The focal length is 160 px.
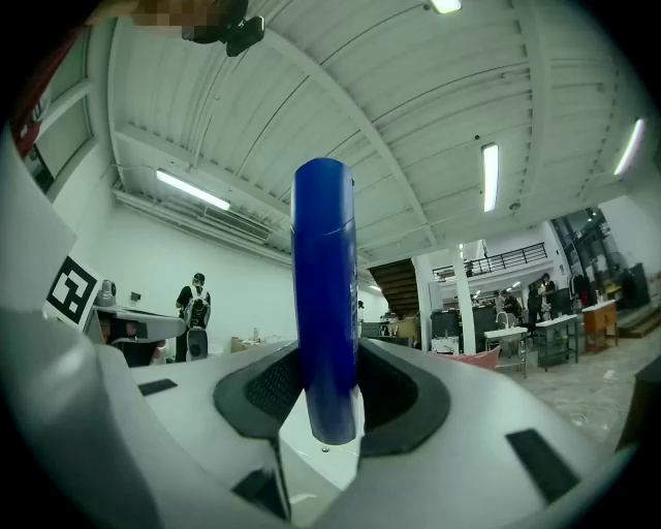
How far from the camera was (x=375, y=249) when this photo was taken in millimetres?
3838

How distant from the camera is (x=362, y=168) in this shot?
1768 mm

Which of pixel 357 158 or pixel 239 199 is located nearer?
pixel 357 158

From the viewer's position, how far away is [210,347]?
2.138m

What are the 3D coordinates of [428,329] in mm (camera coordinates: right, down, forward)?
(2107, 1514, 2988)

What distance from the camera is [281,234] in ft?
10.171

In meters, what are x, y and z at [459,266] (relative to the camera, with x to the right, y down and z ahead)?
(2.513, 0.102, 2.616)

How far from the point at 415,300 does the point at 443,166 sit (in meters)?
3.981

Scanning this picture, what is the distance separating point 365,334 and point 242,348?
281.3 cm

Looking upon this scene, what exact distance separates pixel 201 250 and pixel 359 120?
3.449 metres

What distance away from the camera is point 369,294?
6.114m

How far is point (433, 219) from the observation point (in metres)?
2.567

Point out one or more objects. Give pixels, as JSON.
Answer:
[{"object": "bottle", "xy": [325, 290]}]

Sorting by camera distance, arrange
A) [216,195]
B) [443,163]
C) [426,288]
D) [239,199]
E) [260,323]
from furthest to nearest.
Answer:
[426,288] → [260,323] → [239,199] → [216,195] → [443,163]

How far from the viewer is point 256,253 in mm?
3392

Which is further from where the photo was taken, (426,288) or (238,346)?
(426,288)

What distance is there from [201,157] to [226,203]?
2.369 feet

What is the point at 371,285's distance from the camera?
577.9cm
